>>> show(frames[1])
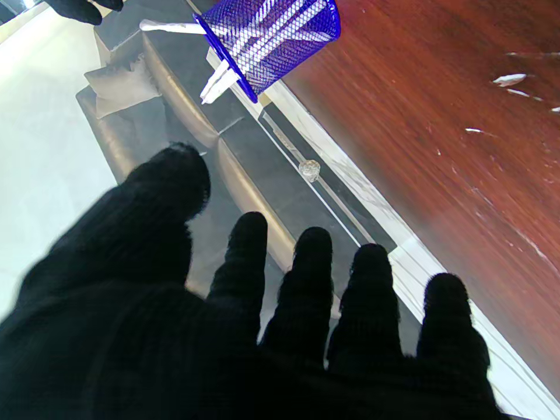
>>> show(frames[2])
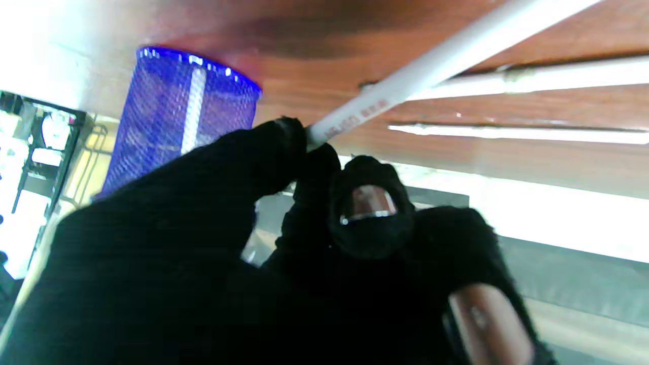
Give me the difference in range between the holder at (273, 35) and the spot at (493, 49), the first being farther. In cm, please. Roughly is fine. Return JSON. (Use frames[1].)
{"result_cm": 11}

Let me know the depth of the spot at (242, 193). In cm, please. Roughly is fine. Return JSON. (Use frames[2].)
{"result_cm": 8}

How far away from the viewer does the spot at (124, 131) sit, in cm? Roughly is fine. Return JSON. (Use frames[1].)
{"result_cm": 73}

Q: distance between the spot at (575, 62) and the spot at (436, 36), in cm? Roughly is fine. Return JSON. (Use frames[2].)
{"result_cm": 5}

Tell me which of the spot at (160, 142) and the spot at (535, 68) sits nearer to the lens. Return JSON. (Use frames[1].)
{"result": "spot at (535, 68)"}

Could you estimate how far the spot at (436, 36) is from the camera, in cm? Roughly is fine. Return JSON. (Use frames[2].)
{"result_cm": 10}

